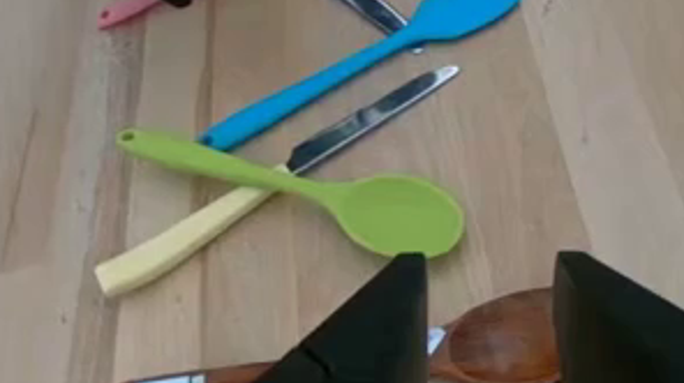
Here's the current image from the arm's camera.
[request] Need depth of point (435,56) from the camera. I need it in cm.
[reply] The camera is 42 cm from point (435,56).
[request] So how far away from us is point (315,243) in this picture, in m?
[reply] About 0.38 m.
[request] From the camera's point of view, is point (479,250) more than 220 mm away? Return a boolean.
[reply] True
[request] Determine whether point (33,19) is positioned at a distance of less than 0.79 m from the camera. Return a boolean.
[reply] True
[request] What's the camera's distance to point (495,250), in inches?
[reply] 14 in from the camera.
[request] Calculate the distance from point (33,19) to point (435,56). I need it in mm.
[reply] Around 296 mm, point to point.
